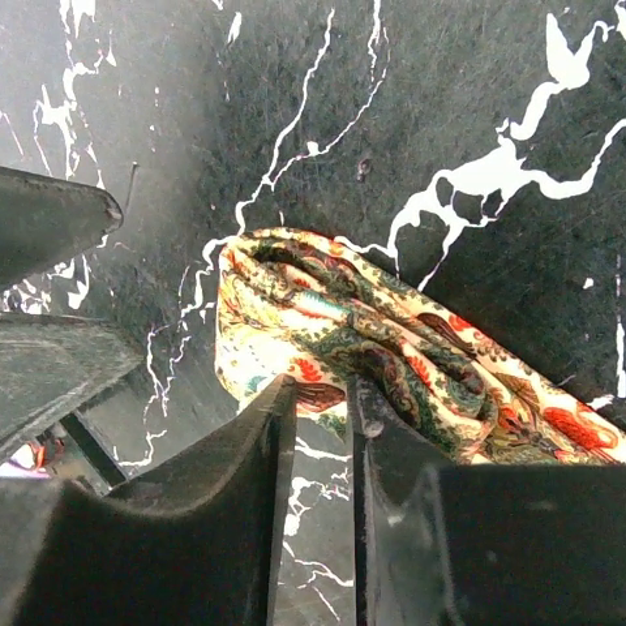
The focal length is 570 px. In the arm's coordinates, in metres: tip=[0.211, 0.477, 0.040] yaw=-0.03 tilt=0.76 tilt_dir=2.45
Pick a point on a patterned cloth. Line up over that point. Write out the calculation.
Patterned cloth: at (321, 320)
Spot straight below the gripper: (318, 385)
Gap right in the image ≈ 0.002 m
Gap up in the image ≈ 0.020 m
Image right, in the arm's axes = (cos(yaw), sin(yaw)) = (cos(-0.03), sin(-0.03)) = (1.000, -0.030)
Image up, in the arm's axes = (-sin(yaw), cos(yaw)) = (0.030, 1.000)
Move = gap right × image right + gap up × image up = 0.002 × (1.000, -0.030) + 0.020 × (0.030, 1.000) = (0.003, 0.020) m
New position = tip + move = (0.211, 0.477) + (0.003, 0.020) = (0.214, 0.497) m
Distance to move = √(0.003² + 0.020²) = 0.02022 m
Lined up before the move (within 0.02 m)? 0.02022 ≥ 0.02, so no
